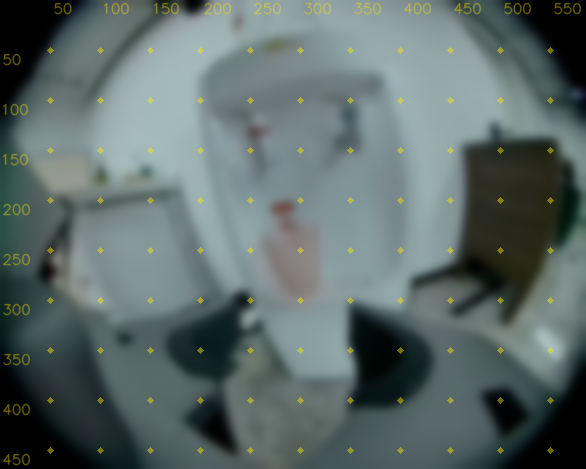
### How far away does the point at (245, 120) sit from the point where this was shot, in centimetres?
16.3 centimetres

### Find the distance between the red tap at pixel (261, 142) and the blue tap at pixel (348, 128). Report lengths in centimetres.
9.5 centimetres

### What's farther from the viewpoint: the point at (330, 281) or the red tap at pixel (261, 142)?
the point at (330, 281)

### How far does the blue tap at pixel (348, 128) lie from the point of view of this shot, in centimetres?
12.2 centimetres

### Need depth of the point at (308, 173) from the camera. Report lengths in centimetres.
18.4 centimetres

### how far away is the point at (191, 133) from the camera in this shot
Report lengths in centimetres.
43.6 centimetres

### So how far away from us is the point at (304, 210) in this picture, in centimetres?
20.2 centimetres

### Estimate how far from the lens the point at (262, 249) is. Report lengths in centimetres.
22.3 centimetres

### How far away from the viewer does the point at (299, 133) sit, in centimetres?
16.7 centimetres

